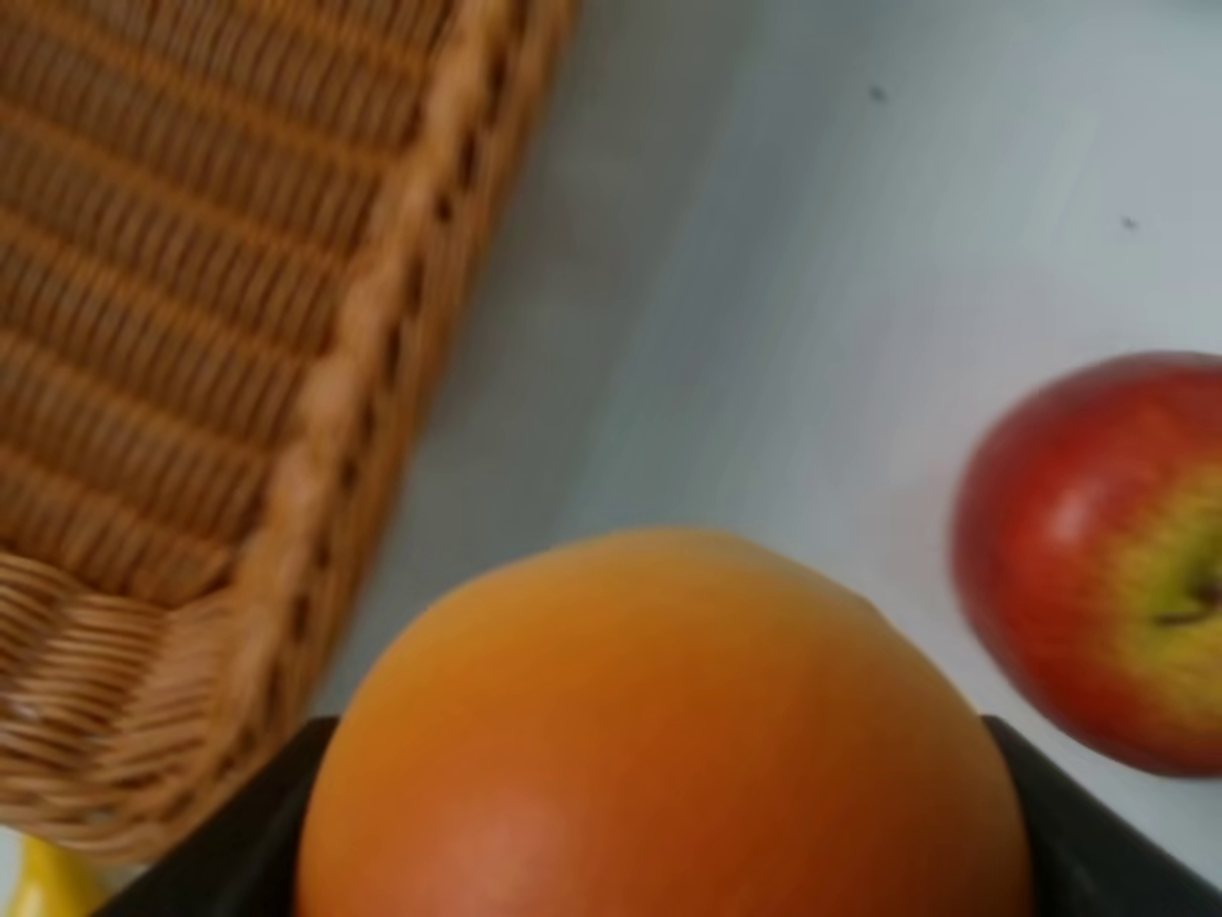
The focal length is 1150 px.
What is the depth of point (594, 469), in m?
0.274
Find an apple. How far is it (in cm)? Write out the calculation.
Location: (1098, 564)
Edges: (1086, 369), (1086, 746)
Apparent size = 746 − 369 = 377 px
Physical size ≈ 6.9 cm
Distance = focal length × physical size ÷ apparent size = 1150 × 6.9 ÷ 377 = 21.0 cm
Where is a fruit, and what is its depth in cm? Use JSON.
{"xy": [657, 738], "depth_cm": 7.7}
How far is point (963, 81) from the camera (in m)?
0.259
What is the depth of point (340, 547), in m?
0.215
